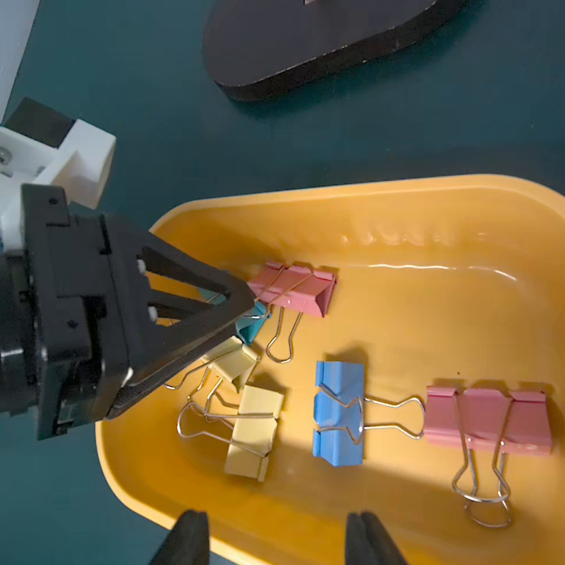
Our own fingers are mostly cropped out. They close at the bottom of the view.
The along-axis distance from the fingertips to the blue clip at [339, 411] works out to 0.109 meters.
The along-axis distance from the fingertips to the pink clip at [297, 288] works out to 0.168 meters.
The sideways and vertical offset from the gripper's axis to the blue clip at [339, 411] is 0.041 meters right and 0.054 meters down.
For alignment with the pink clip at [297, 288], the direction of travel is right.
